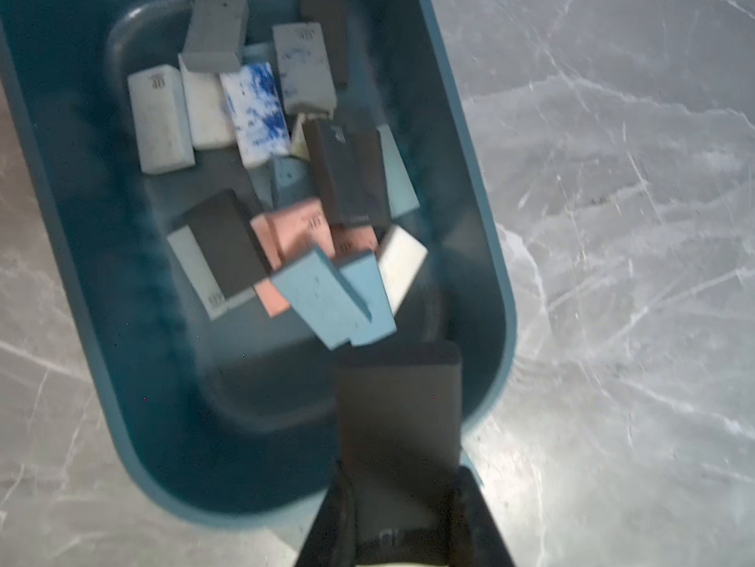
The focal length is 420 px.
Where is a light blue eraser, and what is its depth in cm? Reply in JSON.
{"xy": [324, 298], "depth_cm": 18.9}
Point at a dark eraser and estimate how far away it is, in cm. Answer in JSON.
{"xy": [219, 222], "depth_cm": 20.1}
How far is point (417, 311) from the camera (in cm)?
24.0
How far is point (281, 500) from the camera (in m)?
0.17
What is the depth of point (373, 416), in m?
0.08
